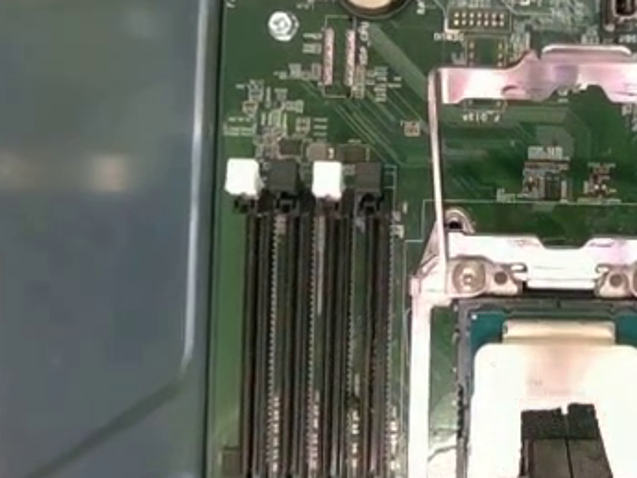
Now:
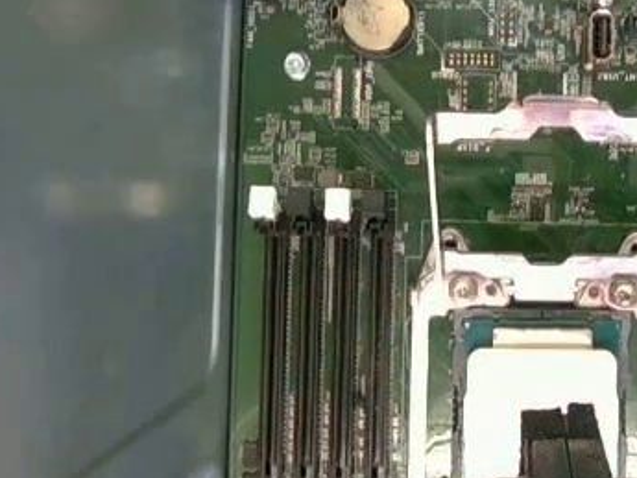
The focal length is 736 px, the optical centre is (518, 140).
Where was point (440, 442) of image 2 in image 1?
[443, 449]
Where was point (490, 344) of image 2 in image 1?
[499, 338]
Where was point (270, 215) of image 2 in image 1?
[251, 191]
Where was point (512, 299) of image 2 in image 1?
[524, 288]
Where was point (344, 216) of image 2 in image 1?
[335, 193]
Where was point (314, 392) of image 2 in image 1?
[302, 393]
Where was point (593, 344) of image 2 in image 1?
[616, 338]
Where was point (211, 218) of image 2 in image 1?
[185, 196]
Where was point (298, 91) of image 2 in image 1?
[284, 55]
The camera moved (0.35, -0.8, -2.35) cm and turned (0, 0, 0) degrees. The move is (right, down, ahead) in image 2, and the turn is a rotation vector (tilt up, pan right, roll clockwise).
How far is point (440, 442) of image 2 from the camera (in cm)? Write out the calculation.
Same point in image 1: (443, 449)
Lens distortion: small
Without the rotation = (443, 449) rotated by (0, 0, 0) degrees = (443, 449)
Parallax in y = 449 - 442 = 7 px, too small to triangulate
Depth by eye ≈ 21.2 cm
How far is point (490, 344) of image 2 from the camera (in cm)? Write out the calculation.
Same point in image 1: (499, 338)
Lens distortion: small
Without the rotation = (499, 338) rotated by (0, 0, 0) degrees = (499, 338)
Parallax in x = 499 - 490 = 9 px, too small to triangulate
Depth by eye ≈ 20.8 cm
